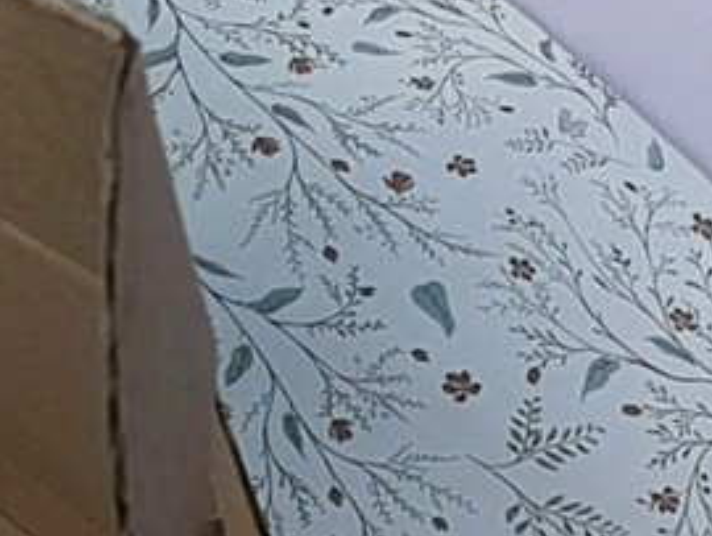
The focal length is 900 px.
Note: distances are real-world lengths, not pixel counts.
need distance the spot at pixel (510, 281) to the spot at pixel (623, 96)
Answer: roughly 19.1 cm
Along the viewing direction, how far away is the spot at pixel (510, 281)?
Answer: roughly 44.7 cm
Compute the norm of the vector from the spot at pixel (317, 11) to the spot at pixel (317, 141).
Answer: roughly 12.3 cm
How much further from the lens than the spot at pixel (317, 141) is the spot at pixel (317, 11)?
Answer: roughly 7.6 cm
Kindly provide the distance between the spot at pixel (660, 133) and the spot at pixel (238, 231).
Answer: roughly 28.2 cm
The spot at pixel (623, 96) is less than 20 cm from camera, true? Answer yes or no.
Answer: no
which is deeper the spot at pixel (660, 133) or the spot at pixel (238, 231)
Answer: the spot at pixel (660, 133)
